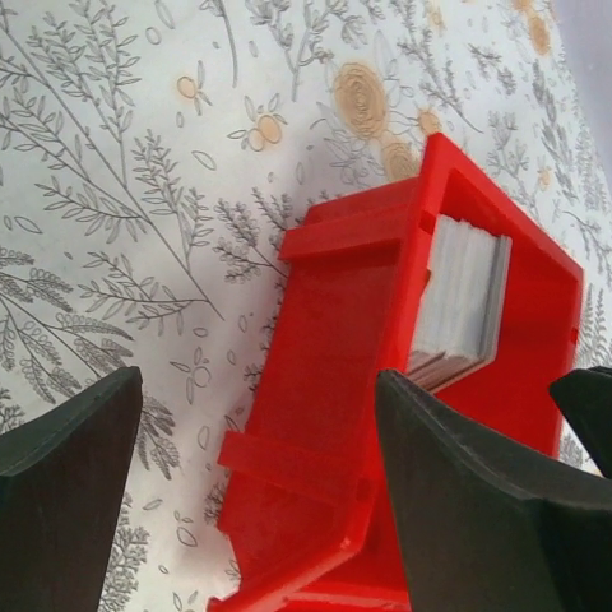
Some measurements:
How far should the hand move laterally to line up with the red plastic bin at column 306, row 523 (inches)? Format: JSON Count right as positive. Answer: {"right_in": 0.6}
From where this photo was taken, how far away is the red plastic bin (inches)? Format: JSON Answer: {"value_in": 7.0}
